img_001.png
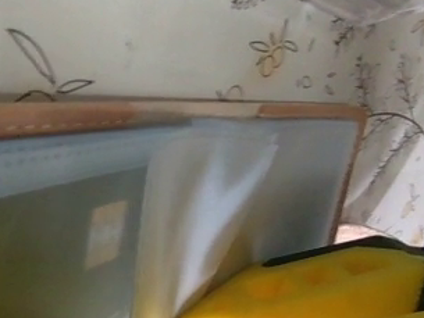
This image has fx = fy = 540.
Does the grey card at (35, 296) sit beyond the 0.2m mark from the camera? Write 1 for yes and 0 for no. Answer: 0
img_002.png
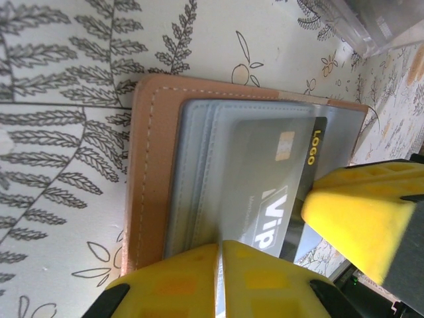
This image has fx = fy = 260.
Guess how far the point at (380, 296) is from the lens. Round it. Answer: approx. 0.36m
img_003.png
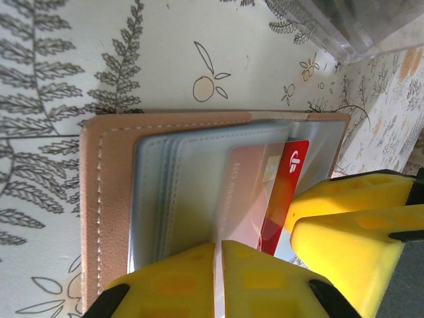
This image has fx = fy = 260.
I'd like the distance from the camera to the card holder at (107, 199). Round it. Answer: approx. 0.06m
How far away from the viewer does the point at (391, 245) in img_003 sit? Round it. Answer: approx. 0.09m
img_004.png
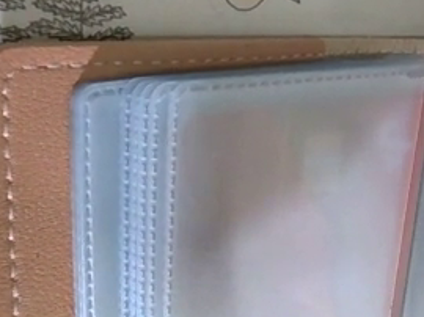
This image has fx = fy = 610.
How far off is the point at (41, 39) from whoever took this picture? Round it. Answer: approx. 0.09m
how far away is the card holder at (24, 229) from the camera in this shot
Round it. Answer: approx. 0.09m
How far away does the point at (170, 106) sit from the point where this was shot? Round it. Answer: approx. 0.09m
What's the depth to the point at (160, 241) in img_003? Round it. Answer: approx. 0.08m
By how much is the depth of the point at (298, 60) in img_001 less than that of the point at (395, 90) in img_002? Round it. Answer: 0.09m
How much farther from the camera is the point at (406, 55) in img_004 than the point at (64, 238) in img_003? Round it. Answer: 0.05m
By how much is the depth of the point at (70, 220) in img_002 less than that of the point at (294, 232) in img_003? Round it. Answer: 0.05m
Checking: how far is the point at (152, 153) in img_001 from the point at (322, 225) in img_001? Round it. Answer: approx. 0.09m
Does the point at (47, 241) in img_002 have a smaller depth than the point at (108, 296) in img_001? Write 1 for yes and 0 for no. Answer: 1
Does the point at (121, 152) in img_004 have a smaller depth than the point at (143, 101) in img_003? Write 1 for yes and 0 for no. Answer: 0
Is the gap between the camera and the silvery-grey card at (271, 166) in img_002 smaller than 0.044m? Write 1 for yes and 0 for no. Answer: 0
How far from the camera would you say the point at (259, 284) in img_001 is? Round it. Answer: approx. 0.13m
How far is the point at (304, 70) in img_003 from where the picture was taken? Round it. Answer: approx. 0.12m
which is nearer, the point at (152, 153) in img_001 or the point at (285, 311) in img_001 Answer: the point at (152, 153) in img_001
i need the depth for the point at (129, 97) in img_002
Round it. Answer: approx. 0.06m
